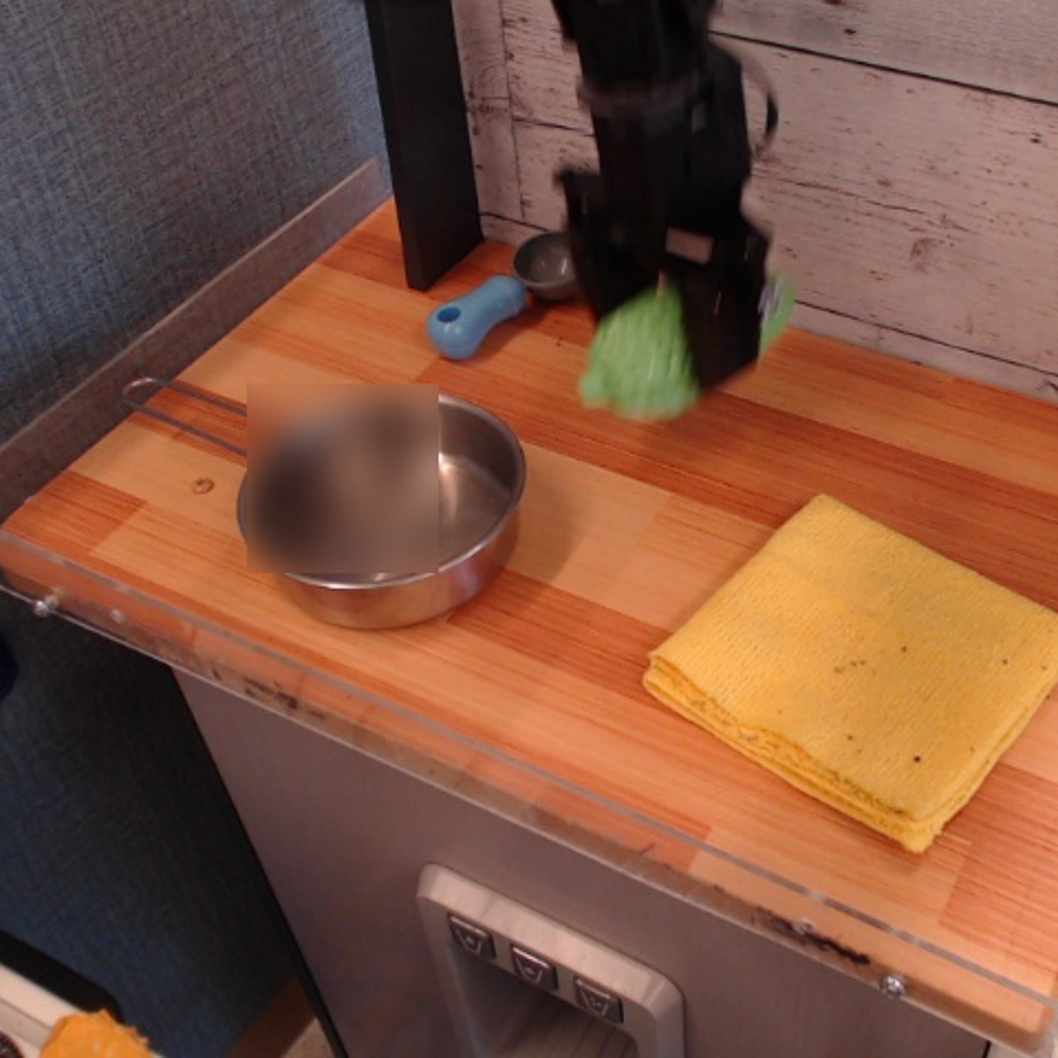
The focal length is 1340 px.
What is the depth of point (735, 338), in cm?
47.9
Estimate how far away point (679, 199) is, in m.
0.45
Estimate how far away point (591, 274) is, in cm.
49.2
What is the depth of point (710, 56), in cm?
44.1
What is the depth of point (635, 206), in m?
0.45
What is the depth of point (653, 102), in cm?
42.1
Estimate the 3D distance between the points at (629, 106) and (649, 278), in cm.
9.8
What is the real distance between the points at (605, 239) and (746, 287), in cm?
6.9
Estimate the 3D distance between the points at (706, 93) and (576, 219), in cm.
7.5
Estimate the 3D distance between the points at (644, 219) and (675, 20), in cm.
6.5
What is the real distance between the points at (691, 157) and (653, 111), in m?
0.03
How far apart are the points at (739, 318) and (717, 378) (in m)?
0.02
